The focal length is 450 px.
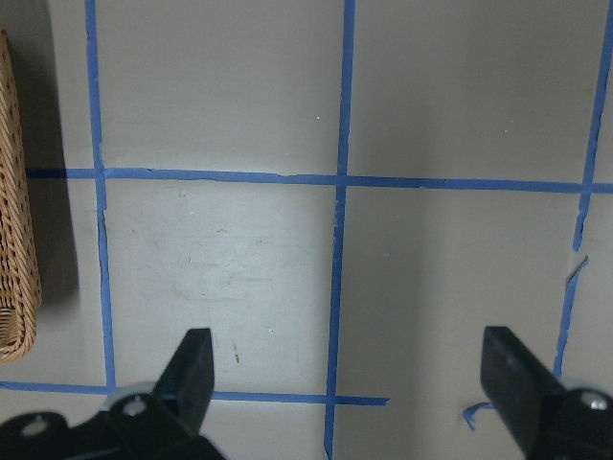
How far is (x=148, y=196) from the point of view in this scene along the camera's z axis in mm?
449

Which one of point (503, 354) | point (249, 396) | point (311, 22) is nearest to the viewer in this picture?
point (503, 354)

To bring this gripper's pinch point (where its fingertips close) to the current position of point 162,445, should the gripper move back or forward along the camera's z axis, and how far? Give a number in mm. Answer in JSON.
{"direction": "back", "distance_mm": 78}

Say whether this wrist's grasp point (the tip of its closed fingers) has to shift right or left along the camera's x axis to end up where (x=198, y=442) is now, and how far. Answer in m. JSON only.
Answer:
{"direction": "left", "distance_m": 0.032}

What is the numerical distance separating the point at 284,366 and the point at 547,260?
0.293m

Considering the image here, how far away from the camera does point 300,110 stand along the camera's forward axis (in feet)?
1.408

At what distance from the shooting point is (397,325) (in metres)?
0.470

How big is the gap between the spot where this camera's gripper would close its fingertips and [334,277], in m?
0.302

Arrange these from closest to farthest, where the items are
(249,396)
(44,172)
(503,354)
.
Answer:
(503,354) < (44,172) < (249,396)

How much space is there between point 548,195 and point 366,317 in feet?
0.715

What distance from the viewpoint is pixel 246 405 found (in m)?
0.491

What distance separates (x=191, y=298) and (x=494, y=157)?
337 mm

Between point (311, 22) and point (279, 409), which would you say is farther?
point (279, 409)

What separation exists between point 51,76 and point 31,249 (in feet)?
0.550

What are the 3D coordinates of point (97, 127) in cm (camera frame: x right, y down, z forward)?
(-21.2, -9.8, 43.6)

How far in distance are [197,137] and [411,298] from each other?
26.9cm

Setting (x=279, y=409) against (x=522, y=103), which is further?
(x=279, y=409)

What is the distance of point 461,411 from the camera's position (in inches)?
19.18

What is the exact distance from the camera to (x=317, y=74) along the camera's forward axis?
1.385 feet

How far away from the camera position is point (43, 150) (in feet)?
1.448

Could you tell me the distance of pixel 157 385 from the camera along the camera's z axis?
111 mm

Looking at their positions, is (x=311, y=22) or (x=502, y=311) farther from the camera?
(x=502, y=311)

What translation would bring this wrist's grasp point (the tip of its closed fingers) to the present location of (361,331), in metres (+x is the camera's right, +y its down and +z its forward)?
(0.038, 0.069, 0.313)

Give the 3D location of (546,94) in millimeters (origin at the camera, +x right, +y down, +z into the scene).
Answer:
(218, -126, 421)

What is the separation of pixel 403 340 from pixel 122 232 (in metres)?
0.312

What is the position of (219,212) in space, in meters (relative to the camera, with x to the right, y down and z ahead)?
(-0.095, -0.016, 0.450)

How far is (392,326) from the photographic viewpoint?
47.0 cm
